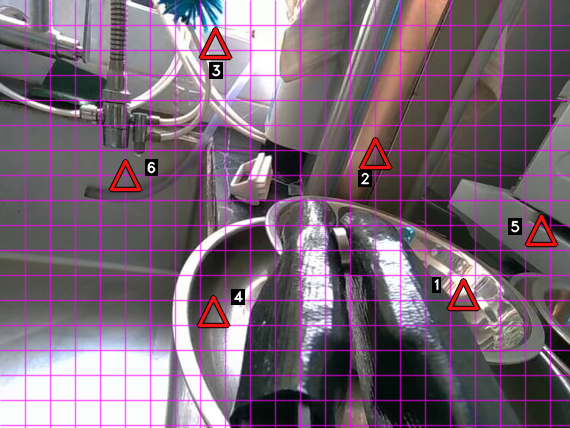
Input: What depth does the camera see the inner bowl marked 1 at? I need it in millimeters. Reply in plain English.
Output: The depth is 224 millimetres.
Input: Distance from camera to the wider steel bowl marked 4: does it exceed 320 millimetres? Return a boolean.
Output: False
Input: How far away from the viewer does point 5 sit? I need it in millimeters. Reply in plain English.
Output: 417 millimetres from the camera.
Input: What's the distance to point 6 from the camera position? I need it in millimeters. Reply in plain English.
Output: Maybe 457 millimetres.
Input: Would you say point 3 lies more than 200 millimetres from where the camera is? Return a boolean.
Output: True
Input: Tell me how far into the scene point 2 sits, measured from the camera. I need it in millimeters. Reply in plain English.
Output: Looks like 306 millimetres.
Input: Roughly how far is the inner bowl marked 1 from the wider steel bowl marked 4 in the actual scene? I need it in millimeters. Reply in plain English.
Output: They're about 160 millimetres apart.
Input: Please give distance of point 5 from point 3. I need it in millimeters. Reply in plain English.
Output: I'd say 464 millimetres.
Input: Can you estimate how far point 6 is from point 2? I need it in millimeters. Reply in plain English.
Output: Straight line: 322 millimetres.
